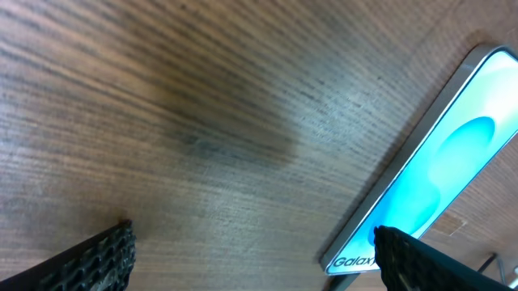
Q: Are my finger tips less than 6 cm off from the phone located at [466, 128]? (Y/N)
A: N
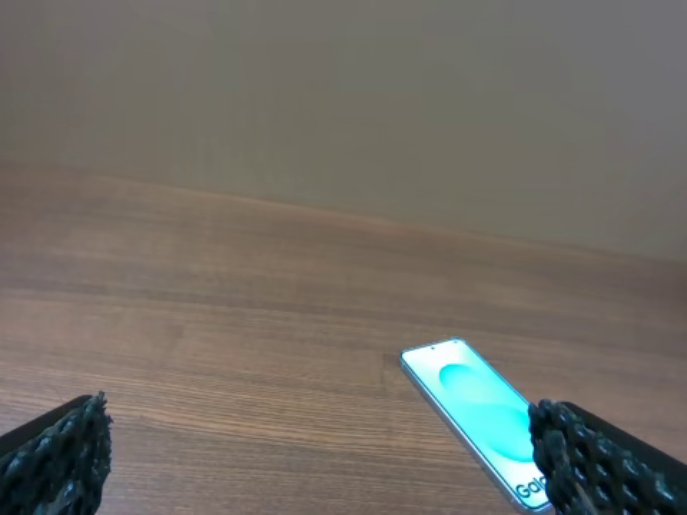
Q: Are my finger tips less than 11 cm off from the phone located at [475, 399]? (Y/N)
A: N
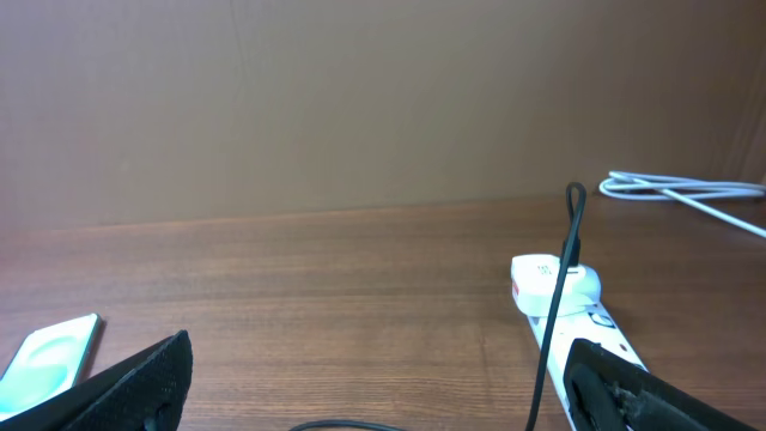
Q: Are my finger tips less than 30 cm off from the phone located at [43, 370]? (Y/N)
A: N
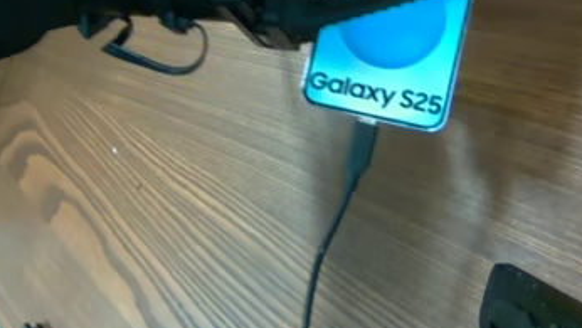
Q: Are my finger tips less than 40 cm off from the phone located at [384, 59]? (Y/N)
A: Y
